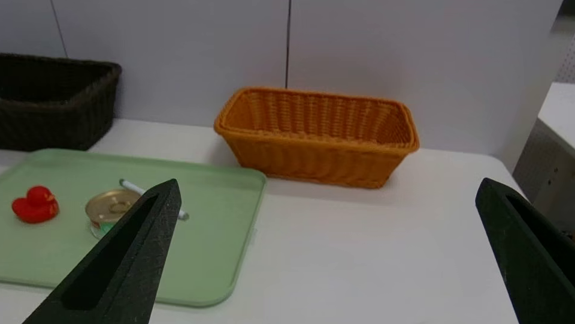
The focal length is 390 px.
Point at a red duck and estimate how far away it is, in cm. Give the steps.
Position in the image: (36, 207)
Opposite edges: (19, 219), (52, 194)
Size in pixels = √((52 - 19)² + (219 - 194)²) = 41 px
Actual size ≈ 4.8 cm
Depth = focal length × actual size / size in pixels = 390 × 4.8 / 41 = 45.7 cm
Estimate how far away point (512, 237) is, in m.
0.096
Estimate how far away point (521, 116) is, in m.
0.678
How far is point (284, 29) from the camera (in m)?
0.636
